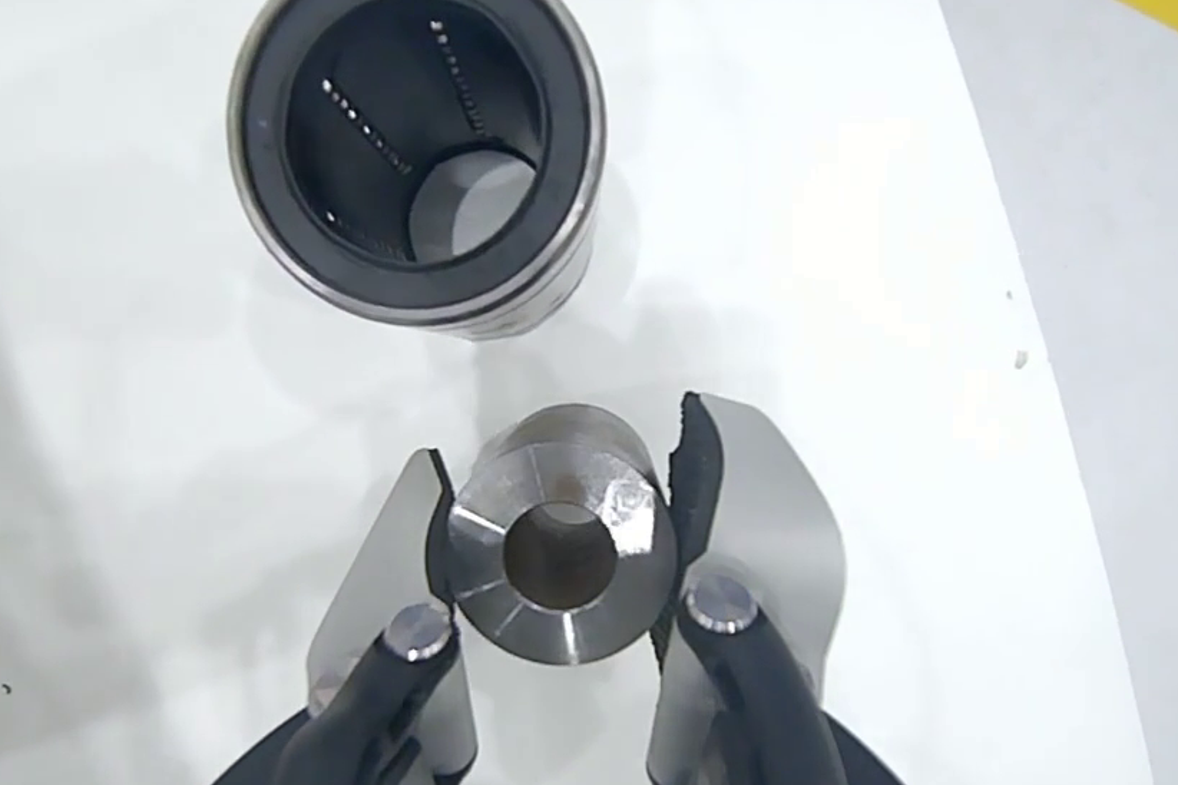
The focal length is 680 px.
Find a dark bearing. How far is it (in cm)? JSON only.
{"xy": [414, 108], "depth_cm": 12.3}
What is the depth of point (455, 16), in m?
0.092
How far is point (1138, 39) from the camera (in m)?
0.666
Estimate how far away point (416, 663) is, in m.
0.088
